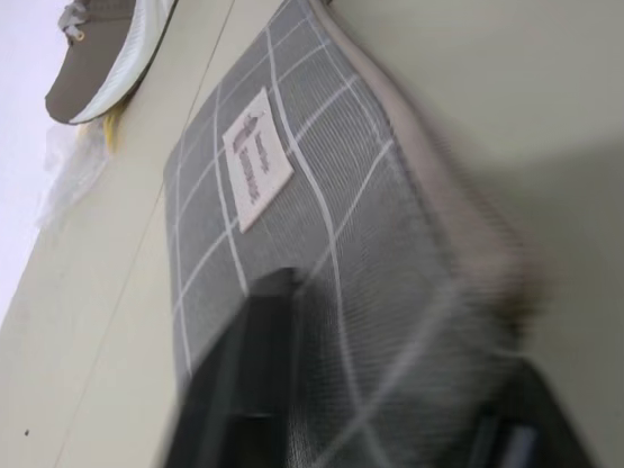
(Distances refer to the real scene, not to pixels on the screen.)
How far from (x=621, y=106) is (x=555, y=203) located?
0.074 ft

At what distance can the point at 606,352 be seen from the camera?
74 mm

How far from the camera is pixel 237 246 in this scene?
13.9cm

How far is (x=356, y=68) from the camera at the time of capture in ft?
0.43

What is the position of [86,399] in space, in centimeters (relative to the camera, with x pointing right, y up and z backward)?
(-13.7, -10.1, -26.2)

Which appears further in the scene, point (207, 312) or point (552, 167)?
point (207, 312)

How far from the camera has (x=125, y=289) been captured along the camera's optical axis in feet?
0.90

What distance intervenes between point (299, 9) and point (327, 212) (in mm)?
104

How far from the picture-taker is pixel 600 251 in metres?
0.08

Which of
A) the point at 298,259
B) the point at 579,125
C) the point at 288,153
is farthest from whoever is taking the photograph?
the point at 288,153

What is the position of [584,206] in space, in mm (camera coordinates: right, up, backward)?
(53, 5, -86)

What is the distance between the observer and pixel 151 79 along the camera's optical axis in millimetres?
399

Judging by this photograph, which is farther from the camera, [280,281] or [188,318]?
[188,318]

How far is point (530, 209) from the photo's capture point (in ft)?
0.30

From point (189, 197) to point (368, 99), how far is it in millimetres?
92

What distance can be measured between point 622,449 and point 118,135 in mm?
444

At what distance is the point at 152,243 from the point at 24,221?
0.44m

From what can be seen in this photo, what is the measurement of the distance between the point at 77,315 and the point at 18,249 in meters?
0.34

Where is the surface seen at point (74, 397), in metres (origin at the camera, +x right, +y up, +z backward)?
(-0.152, -0.105, -0.277)

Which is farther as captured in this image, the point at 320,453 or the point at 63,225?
the point at 63,225

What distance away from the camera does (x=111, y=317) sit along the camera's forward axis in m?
0.28

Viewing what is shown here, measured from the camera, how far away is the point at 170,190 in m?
0.21

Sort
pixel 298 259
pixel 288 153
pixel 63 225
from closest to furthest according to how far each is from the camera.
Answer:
pixel 298 259 → pixel 288 153 → pixel 63 225
